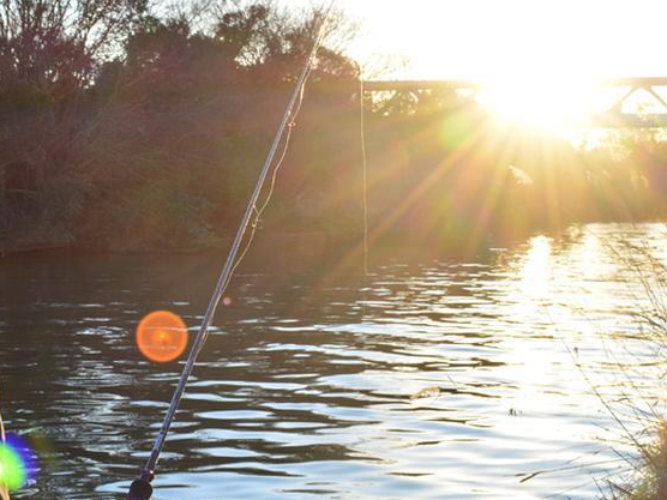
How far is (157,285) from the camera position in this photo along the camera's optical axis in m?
26.2

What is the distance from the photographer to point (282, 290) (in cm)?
2449

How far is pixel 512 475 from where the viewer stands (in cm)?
924

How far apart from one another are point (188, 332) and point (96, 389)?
201 inches

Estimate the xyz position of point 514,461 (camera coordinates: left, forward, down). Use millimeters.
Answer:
(-1227, 9706, 1446)

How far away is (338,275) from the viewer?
92.5 ft

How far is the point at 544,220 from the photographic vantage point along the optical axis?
52.5 meters

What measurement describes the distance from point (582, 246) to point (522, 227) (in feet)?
38.7

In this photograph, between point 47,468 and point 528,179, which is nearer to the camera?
point 47,468

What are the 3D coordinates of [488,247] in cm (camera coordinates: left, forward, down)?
(-418, 3807, -7)

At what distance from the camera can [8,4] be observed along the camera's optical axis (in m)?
36.7

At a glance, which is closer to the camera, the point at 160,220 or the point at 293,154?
the point at 160,220

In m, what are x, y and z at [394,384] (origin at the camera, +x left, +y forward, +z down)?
(-0.58, 13.67, 1.31)

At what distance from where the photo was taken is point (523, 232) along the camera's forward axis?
46.5 m

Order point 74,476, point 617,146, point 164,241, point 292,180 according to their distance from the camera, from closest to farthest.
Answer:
point 74,476, point 617,146, point 164,241, point 292,180

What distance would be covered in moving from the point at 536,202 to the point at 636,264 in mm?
44742

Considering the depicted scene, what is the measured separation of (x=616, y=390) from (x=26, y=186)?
88.8 feet

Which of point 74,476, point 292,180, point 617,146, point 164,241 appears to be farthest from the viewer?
point 292,180

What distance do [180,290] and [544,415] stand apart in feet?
46.7

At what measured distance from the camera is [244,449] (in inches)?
413

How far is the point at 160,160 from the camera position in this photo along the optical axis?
40.7 metres

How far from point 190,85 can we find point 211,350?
2709 centimetres

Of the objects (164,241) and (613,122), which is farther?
(164,241)
